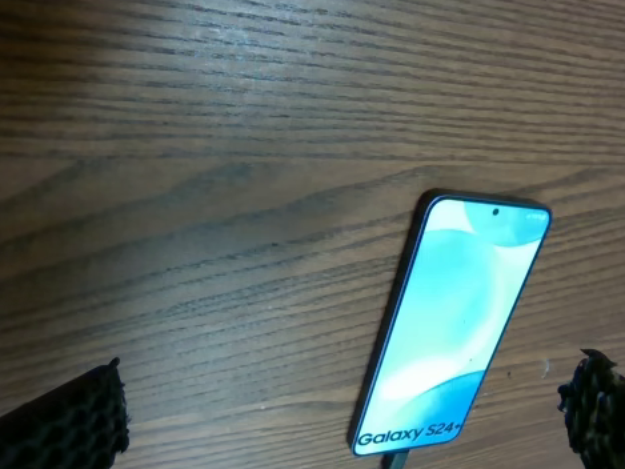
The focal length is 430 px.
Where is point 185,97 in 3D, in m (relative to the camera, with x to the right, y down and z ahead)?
(-0.041, -0.045, 0.145)

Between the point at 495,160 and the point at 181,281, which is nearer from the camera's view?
the point at 181,281

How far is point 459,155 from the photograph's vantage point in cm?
18.7

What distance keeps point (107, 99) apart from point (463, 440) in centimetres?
28.4

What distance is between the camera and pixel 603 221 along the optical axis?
9.30 inches

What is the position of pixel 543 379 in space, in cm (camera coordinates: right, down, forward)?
(15.6, 9.8, 28.3)

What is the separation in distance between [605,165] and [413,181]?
4.54 inches

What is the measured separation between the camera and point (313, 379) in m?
0.216

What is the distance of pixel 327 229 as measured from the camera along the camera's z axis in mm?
182

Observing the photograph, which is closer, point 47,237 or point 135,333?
point 47,237

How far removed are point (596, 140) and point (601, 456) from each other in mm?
178

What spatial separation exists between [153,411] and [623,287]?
285mm

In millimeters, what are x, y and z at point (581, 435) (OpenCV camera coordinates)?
(57, 42, 87)

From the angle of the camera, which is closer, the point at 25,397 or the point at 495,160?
the point at 25,397

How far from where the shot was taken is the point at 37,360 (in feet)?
0.547

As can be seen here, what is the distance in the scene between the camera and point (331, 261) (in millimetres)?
190

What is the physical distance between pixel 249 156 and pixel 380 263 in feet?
0.258

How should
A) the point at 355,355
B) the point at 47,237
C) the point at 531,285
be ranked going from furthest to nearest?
1. the point at 531,285
2. the point at 355,355
3. the point at 47,237

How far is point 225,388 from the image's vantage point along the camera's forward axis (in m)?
0.201

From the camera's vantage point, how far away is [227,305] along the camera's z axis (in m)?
0.183

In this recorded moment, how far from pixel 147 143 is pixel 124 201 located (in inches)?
0.88

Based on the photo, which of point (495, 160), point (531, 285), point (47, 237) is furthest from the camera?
point (531, 285)

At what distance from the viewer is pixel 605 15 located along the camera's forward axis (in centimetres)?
18.0
